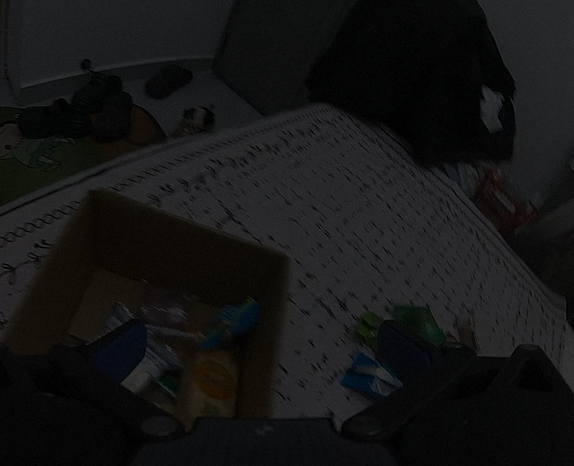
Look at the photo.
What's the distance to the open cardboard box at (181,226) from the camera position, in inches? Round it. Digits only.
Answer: 9
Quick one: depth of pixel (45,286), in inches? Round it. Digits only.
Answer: 7
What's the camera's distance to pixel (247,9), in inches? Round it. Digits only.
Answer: 52
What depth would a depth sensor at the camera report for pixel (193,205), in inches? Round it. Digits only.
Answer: 15
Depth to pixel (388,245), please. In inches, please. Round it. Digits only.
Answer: 18
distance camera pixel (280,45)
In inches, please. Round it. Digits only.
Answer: 51
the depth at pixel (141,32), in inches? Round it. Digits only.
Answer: 44
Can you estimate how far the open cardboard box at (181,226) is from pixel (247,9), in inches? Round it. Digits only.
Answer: 57
